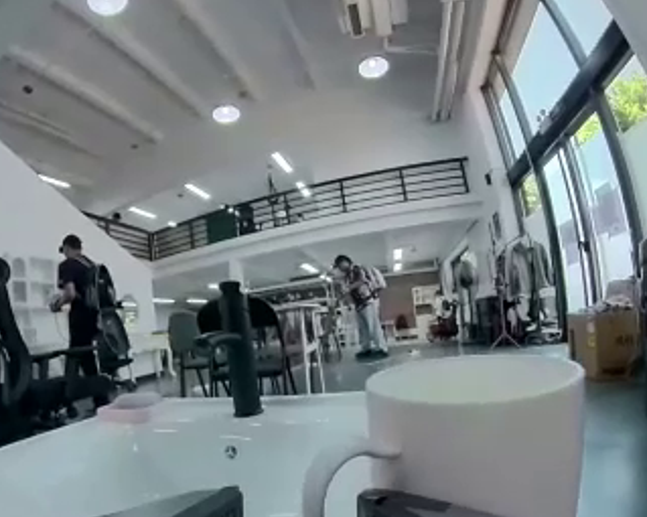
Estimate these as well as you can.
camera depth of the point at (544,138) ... 337.9 centimetres
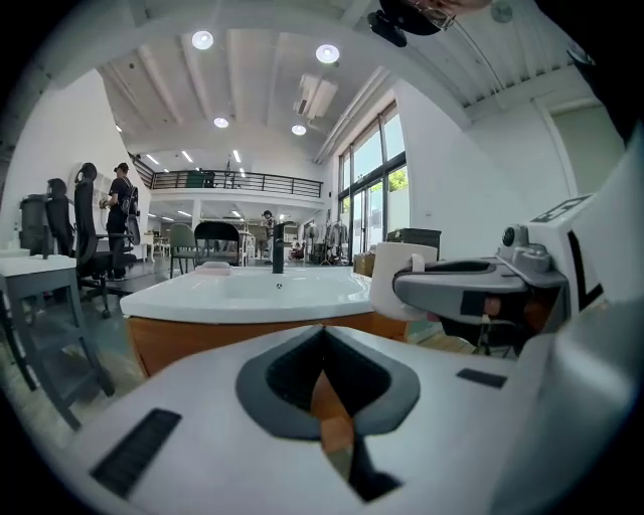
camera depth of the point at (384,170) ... 320.0 centimetres
